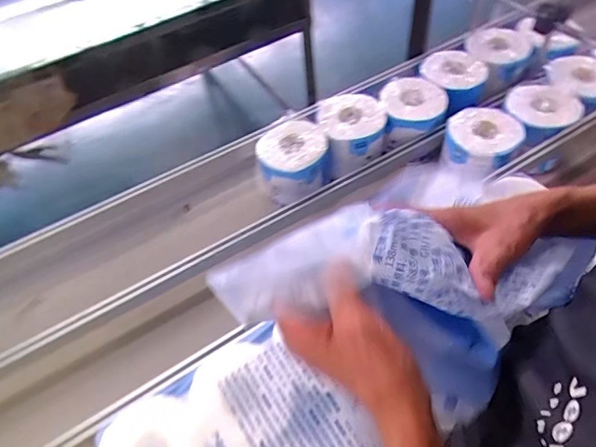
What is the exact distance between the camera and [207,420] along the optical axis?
1.549ft

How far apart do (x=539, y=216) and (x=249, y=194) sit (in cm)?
55.4

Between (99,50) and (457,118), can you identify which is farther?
(99,50)

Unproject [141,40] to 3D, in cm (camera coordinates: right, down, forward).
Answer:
(-62.6, -73.3, 177.1)

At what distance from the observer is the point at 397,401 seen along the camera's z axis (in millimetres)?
285

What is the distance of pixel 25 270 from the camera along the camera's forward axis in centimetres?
72.7

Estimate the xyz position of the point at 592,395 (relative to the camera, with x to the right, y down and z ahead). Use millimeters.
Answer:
(141, 83, 212)

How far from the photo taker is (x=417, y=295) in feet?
1.037

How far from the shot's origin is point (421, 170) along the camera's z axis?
55.8 cm

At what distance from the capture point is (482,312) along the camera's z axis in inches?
12.76

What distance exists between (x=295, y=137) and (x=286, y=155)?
41mm

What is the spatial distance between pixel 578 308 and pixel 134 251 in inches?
27.00

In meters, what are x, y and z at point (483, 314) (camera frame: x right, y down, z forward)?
(0.136, 0.067, 0.325)

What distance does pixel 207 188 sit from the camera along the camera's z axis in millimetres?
856

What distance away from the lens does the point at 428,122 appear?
0.764 meters

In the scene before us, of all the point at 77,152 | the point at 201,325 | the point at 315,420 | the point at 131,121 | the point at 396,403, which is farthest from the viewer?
the point at 131,121

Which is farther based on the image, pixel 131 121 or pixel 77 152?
pixel 131 121

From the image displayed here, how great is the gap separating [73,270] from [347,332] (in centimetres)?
61.9

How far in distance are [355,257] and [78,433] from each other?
1.317ft

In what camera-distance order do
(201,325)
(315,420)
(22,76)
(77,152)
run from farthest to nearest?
(77,152) → (22,76) → (201,325) → (315,420)

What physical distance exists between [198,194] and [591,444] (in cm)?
73.9

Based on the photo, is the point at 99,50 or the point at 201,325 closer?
the point at 201,325

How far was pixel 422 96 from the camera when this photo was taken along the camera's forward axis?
776 millimetres
